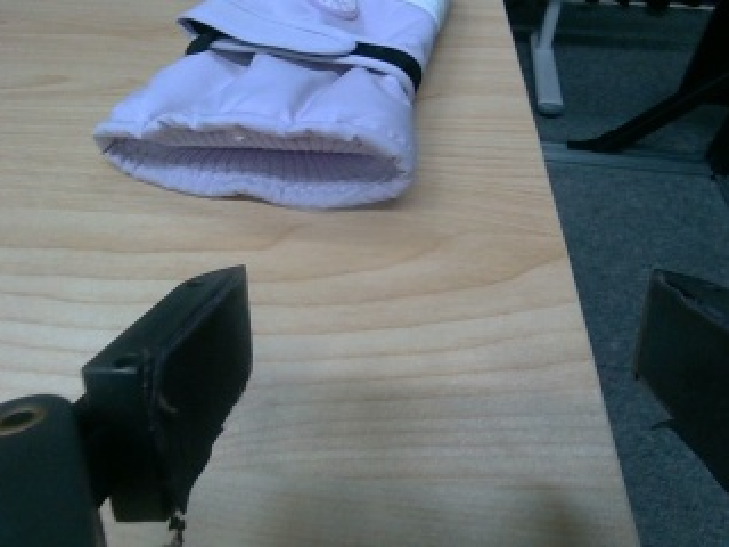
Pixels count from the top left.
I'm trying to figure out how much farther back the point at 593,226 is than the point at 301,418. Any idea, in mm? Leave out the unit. 952
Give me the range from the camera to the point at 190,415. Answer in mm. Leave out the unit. 74
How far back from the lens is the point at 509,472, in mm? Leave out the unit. 115
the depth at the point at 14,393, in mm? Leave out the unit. 134
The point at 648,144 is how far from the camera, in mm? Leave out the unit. 1288
